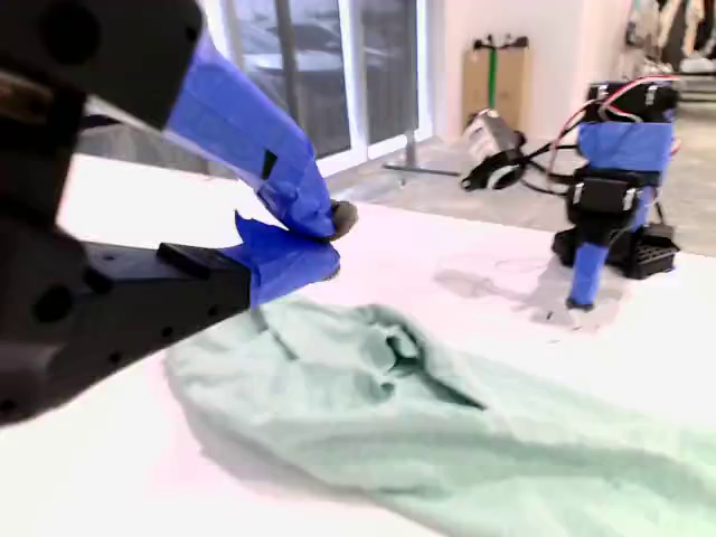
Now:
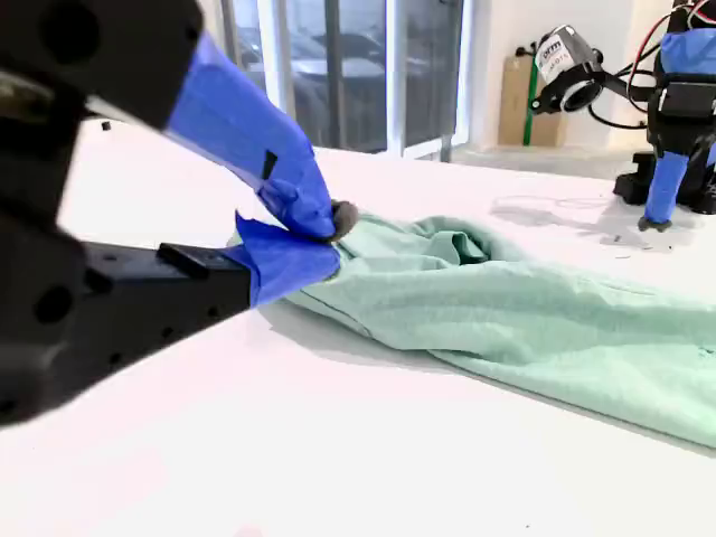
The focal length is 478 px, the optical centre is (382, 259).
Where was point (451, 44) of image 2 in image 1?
[410, 37]
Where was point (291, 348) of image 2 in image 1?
[221, 478]
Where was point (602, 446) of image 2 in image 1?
out of view
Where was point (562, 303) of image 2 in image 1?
[479, 440]
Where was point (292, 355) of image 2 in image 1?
[221, 489]
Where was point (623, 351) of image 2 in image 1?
[536, 486]
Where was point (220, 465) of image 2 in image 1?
out of view
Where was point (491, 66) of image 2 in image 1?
[451, 60]
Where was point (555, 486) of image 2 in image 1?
out of view
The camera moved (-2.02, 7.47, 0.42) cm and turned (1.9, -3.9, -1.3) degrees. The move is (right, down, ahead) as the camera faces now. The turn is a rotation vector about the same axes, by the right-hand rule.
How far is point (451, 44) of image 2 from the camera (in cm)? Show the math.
Same point in image 1: (410, 37)
Lens distortion: too large to triangulate
Estimated depth ≈ 323.3 cm
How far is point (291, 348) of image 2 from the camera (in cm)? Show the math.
Same point in image 1: (221, 478)
Lens distortion: too large to triangulate
Estimated depth ≈ 23.3 cm
